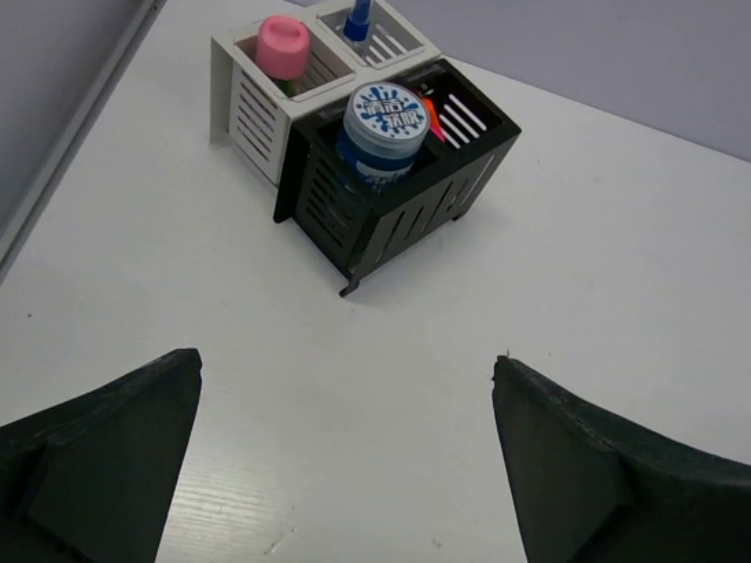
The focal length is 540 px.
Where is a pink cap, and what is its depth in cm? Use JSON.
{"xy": [284, 37], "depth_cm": 43.5}
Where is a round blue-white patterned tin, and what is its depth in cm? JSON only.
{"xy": [385, 128], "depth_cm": 39.5}
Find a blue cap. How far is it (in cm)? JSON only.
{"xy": [357, 24], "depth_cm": 49.8}
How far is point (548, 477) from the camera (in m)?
0.103
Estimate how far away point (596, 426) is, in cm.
9.2
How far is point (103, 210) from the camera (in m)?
0.489
